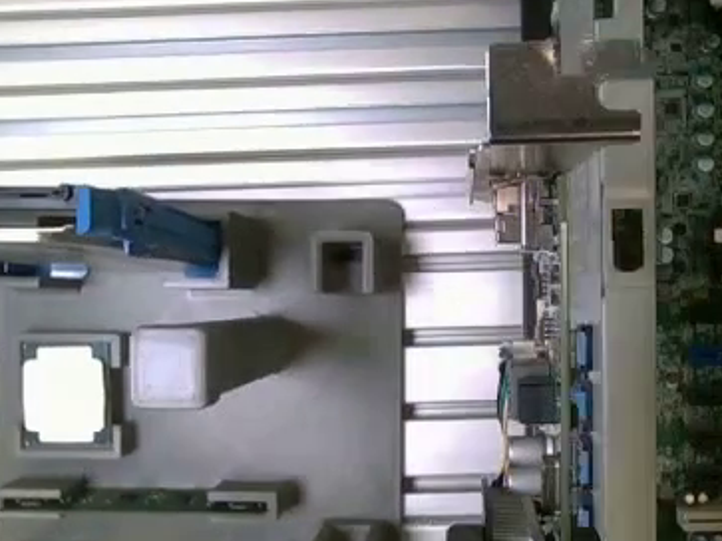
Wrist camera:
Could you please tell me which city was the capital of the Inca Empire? Cusco
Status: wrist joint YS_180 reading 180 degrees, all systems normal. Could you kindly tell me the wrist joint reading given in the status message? The wrist joint reading is 180 degrees.
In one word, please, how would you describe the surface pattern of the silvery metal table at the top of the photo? Grooved
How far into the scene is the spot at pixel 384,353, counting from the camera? About 41.3 centimetres.
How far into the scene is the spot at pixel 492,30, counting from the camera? About 41.5 centimetres.
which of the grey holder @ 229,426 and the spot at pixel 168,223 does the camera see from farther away The grey holder @ 229,426.
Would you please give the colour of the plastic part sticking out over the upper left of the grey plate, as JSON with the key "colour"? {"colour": "blue"}
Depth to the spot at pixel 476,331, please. About 41.3 centimetres.
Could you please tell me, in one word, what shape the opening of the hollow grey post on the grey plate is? Square
